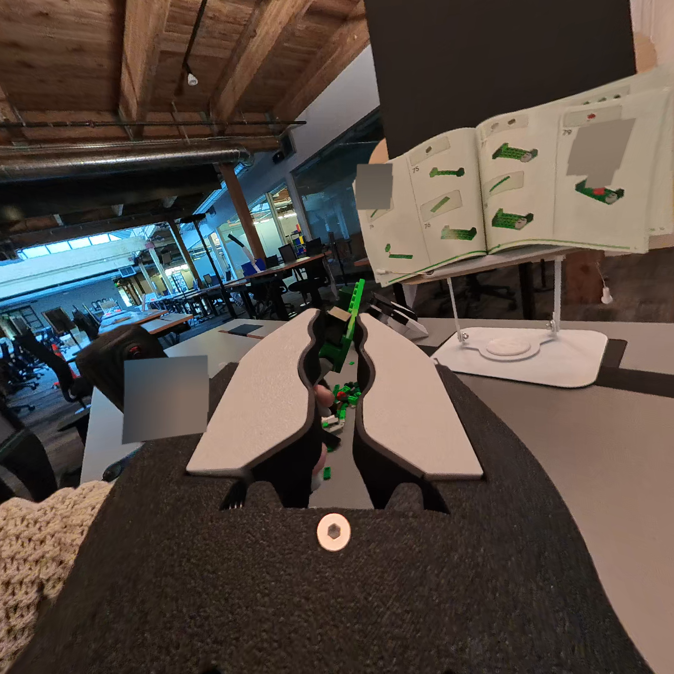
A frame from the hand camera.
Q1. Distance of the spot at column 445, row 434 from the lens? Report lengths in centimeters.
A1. Depth: 7.1 cm.

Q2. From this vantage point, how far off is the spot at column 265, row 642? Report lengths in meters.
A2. It's 0.038 m away.

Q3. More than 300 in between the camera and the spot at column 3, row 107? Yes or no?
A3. no

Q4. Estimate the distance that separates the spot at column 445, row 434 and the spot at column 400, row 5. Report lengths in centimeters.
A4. Roughly 60.8 cm.

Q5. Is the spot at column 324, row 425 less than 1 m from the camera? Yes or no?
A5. yes

